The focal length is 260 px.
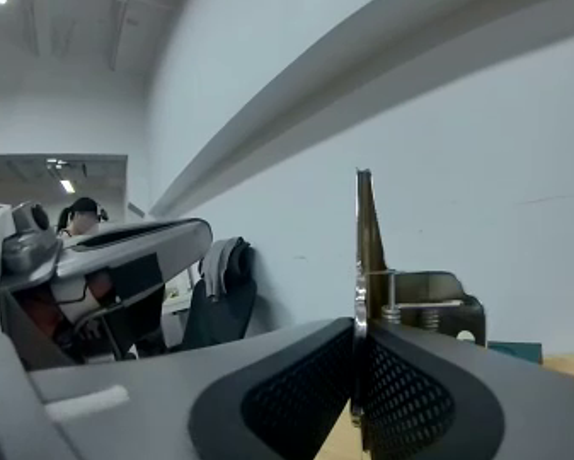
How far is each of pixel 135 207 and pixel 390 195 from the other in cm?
297.0

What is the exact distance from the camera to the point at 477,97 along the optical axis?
0.376 metres

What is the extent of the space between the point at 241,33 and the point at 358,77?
1.739ft

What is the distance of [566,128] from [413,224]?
0.373m

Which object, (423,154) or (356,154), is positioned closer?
(423,154)

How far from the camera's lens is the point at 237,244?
1.138 m

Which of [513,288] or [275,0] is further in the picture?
[275,0]

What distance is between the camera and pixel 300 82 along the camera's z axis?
0.684 metres

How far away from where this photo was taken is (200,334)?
3.659 feet

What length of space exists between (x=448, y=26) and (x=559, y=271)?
1.892ft

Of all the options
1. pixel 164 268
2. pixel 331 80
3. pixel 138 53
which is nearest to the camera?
pixel 164 268

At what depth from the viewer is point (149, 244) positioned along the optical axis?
0.152 metres

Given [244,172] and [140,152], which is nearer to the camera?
[244,172]

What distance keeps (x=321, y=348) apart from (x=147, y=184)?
10.513ft

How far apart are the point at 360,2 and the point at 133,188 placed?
3.048 m

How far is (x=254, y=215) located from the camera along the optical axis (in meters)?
1.120

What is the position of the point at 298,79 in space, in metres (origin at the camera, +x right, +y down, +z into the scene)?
(0.016, -0.425, 0.665)

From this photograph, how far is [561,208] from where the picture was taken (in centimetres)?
27.9

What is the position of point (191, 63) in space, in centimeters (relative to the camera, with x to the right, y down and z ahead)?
(-59.2, -91.5, 132.3)

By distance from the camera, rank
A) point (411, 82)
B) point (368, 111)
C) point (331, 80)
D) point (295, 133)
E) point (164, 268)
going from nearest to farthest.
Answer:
1. point (164, 268)
2. point (411, 82)
3. point (368, 111)
4. point (331, 80)
5. point (295, 133)

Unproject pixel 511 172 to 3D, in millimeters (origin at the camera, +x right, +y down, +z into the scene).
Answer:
(406, -100, 345)

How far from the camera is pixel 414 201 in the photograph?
1.711 ft

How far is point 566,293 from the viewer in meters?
0.279
